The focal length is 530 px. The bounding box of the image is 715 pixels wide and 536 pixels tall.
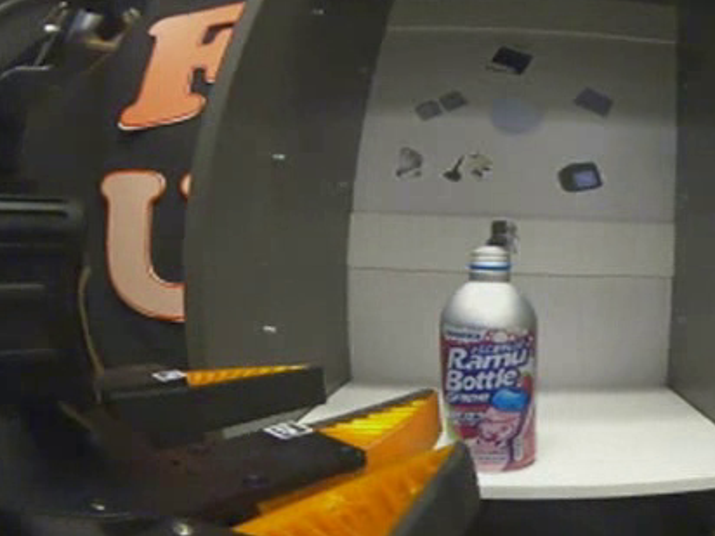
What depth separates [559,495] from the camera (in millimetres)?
325

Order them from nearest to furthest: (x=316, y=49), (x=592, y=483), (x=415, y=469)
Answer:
(x=415, y=469) → (x=592, y=483) → (x=316, y=49)

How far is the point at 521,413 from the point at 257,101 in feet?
1.086

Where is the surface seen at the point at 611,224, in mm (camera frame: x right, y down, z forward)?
(310, -62, 589)

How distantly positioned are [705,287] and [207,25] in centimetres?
95.3

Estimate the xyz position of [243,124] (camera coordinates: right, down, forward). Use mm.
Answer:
(-95, -114, 367)

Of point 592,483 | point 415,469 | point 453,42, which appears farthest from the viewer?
point 453,42

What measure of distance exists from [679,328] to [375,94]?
0.514m

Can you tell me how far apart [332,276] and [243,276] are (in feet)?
0.719

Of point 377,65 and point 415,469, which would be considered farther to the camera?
point 377,65

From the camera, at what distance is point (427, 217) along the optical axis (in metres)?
0.651

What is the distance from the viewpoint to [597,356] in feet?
1.966

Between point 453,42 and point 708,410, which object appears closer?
point 708,410

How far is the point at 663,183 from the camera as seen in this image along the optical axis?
1.864ft

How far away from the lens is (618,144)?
0.584m

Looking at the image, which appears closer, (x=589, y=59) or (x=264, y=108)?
(x=264, y=108)

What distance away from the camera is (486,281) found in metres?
0.366

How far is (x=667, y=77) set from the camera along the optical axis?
1.838 feet

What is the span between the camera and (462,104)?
637 millimetres

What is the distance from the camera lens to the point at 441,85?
2.110ft

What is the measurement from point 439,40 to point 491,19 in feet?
0.254

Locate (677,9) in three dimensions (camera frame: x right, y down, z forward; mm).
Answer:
(389, -415, 535)

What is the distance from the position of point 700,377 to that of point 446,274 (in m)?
0.330
